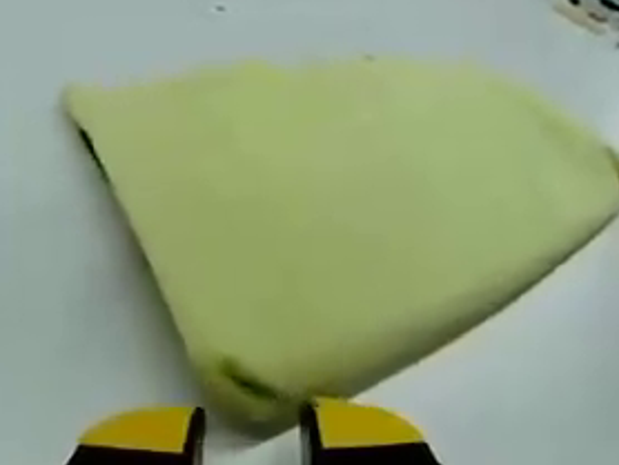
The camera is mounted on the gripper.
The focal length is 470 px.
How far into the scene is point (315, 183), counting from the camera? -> 21.2 cm
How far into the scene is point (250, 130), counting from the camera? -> 23.4 cm
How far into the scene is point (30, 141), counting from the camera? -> 20.7 cm
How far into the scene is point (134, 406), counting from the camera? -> 12.8 cm
